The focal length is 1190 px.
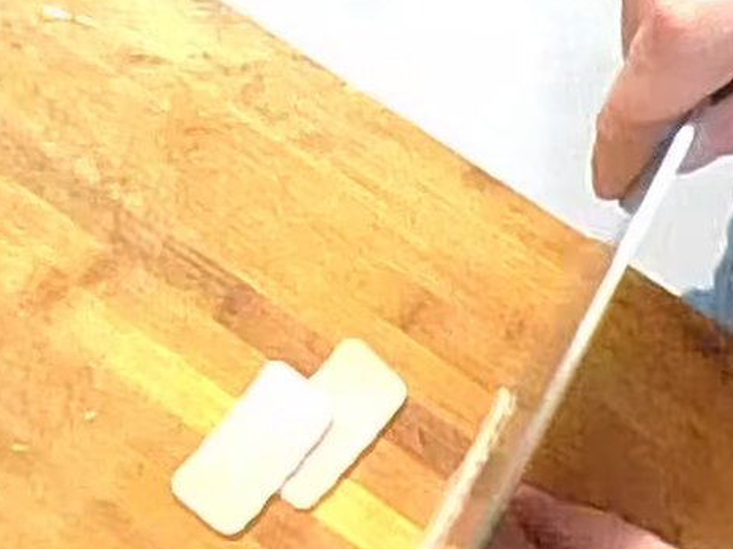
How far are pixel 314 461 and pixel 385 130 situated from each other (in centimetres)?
13.4

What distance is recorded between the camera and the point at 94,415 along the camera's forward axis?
1.477 ft

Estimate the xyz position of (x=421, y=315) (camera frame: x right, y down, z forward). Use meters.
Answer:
(0.021, 0.016, 0.470)

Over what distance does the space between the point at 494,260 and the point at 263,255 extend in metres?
0.092

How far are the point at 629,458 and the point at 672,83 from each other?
187mm

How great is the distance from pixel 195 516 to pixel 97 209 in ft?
0.405

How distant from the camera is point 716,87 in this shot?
329 millimetres

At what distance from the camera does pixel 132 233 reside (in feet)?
1.520

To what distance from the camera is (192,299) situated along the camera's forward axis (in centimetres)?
46.2

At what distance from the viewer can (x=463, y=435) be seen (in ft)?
1.508

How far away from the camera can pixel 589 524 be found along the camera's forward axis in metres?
0.419

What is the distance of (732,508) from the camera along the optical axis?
0.464 meters

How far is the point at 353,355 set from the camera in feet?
1.512

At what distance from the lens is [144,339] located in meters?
0.457

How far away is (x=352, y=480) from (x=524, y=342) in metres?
0.086

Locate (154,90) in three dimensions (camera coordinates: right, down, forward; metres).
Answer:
(-0.086, -0.075, 0.475)

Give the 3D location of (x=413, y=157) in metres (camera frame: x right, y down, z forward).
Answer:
(0.019, -0.047, 0.478)

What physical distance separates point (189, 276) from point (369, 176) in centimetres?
8.2
